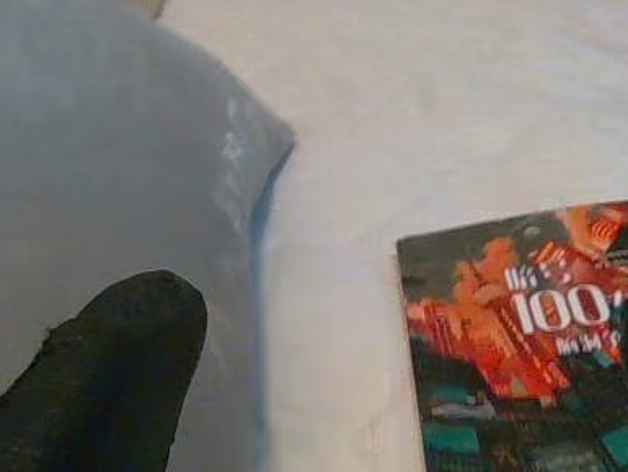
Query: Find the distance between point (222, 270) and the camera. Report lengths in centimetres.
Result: 30.3 centimetres
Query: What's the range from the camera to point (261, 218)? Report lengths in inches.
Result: 17.5 inches
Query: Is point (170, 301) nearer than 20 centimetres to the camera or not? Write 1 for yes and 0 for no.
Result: 1
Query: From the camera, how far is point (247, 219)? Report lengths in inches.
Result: 14.4 inches
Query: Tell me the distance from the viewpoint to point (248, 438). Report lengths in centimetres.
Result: 29.4 centimetres
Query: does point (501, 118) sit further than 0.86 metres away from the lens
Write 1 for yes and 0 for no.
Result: 0
